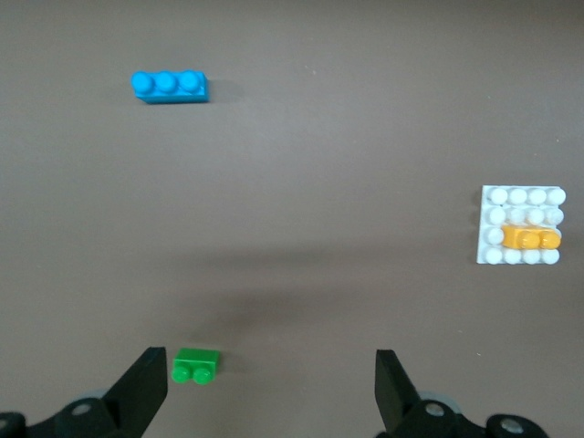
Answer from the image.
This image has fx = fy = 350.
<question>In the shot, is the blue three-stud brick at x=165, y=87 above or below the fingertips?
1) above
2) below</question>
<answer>1</answer>
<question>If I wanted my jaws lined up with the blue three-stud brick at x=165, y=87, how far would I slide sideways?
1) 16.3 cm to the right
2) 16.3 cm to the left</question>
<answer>2</answer>
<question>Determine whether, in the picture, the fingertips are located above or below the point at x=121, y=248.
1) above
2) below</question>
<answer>2</answer>
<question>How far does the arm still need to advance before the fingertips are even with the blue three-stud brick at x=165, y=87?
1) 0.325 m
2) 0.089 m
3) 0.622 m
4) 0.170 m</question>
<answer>1</answer>
